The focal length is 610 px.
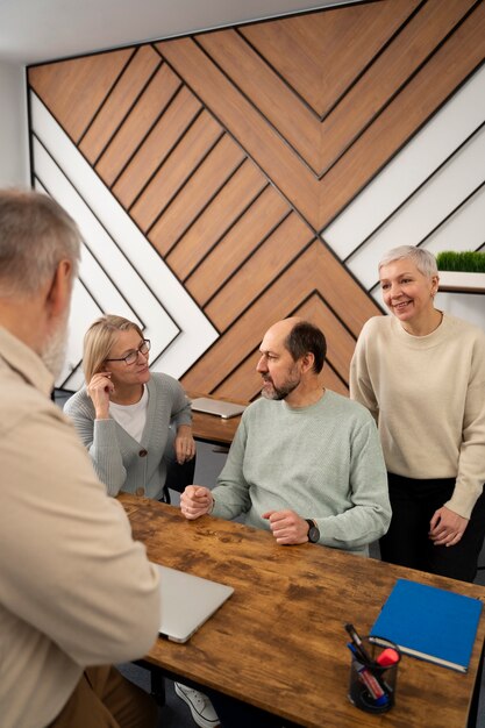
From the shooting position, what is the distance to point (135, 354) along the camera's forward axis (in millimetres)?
2316

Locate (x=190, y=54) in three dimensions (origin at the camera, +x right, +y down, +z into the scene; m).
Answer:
(-0.41, -2.44, 4.78)

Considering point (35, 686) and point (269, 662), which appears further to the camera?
point (269, 662)

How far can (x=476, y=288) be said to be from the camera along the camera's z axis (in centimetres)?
339

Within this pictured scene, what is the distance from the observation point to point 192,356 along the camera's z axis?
521 centimetres

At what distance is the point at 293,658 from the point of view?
120cm

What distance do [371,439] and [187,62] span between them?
3.99 meters

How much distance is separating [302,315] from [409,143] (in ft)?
4.62

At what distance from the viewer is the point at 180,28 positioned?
15.2ft

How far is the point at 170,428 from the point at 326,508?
95 cm

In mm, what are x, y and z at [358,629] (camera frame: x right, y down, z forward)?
(248, 566, 1291)

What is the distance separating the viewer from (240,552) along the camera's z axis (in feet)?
5.25

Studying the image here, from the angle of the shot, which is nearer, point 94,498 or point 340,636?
point 94,498

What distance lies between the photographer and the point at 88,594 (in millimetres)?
773

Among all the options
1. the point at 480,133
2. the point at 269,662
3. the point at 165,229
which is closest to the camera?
the point at 269,662

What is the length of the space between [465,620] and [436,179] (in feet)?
10.9

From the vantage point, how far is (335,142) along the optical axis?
14.1ft

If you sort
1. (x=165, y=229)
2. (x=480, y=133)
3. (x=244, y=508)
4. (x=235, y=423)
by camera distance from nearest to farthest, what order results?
(x=244, y=508)
(x=235, y=423)
(x=480, y=133)
(x=165, y=229)

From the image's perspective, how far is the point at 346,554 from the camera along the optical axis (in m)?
1.60

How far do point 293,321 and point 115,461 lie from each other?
78cm

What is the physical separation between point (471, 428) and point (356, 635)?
1.19m

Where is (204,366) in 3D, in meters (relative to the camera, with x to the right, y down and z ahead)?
(-0.33, 0.02, 5.16)
